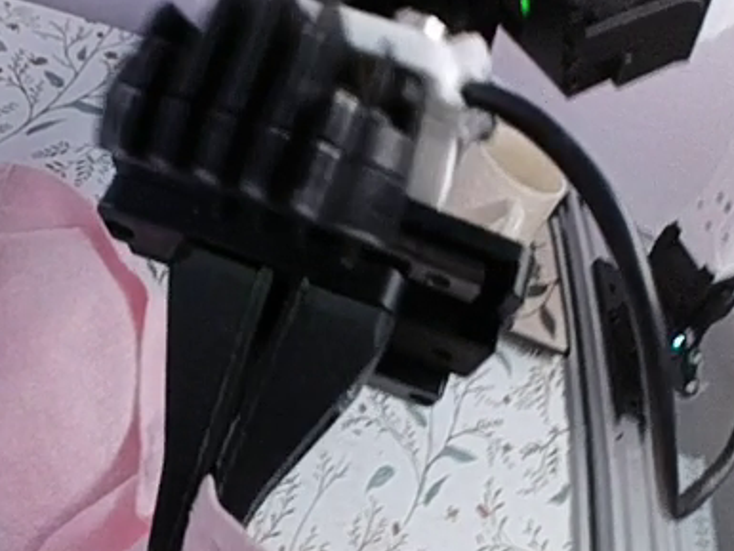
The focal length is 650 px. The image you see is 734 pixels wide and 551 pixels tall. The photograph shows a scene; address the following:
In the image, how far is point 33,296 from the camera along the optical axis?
37.8 cm

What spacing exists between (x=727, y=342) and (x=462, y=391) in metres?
0.443

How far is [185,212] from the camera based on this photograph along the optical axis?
0.133 meters

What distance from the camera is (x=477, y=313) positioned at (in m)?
0.153

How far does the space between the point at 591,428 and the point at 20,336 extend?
443mm

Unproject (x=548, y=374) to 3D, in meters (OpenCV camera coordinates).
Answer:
(0.155, 0.081, 0.534)

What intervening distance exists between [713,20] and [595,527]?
1.229 ft

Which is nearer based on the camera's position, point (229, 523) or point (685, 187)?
point (229, 523)

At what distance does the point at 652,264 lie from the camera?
22.08 inches

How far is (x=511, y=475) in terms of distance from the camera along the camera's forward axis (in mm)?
447

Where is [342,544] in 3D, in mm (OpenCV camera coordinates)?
(-12, 158, 361)

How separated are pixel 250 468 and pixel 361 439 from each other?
0.294 metres

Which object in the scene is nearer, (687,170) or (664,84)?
(664,84)

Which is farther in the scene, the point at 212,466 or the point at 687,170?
the point at 687,170

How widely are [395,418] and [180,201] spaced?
0.330 m

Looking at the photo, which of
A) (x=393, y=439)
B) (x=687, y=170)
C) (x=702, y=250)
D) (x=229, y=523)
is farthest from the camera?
(x=687, y=170)

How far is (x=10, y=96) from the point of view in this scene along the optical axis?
1.617 feet

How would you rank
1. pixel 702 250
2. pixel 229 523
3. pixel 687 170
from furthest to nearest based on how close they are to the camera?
pixel 687 170 > pixel 702 250 > pixel 229 523

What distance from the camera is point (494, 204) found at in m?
0.543

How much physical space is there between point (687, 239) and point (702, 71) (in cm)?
25.2

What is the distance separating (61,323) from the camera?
37.5cm

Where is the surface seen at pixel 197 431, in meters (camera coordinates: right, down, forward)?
(-0.035, 0.032, 0.129)

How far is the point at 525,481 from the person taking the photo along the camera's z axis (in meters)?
0.450
